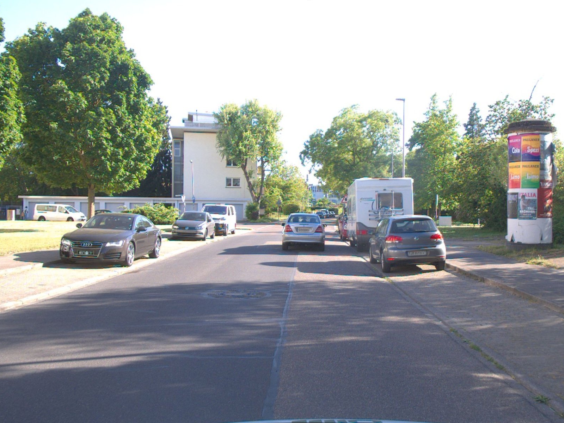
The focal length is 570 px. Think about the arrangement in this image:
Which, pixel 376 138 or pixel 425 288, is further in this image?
pixel 376 138

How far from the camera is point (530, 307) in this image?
934cm

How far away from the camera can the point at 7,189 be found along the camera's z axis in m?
80.1

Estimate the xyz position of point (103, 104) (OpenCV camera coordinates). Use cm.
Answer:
(-1080, -615, 3491)

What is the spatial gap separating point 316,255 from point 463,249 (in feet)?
18.2

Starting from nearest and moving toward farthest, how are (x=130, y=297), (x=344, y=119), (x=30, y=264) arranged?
(x=130, y=297)
(x=30, y=264)
(x=344, y=119)

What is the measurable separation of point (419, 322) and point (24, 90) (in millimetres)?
26093

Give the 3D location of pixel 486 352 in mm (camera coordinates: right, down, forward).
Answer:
(2406, 1585, 6611)

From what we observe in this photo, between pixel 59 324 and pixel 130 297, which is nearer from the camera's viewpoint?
pixel 59 324

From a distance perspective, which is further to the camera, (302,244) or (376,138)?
(376,138)

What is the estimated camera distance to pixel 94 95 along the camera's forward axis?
101 feet

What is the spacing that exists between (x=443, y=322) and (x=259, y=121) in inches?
2683

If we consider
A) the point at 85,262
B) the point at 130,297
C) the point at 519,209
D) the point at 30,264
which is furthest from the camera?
the point at 519,209

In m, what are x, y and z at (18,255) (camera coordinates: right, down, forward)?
(-7.78, 1.22, 17.19)

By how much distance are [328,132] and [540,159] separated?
52.5 meters

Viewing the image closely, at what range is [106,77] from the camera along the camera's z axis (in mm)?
29351

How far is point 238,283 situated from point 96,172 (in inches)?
789

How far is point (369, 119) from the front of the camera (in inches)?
2766

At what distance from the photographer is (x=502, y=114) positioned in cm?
4757

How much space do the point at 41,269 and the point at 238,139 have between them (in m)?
59.7

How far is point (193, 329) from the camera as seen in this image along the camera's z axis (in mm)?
7606

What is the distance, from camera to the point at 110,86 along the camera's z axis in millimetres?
30832

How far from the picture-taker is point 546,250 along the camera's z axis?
17761 mm
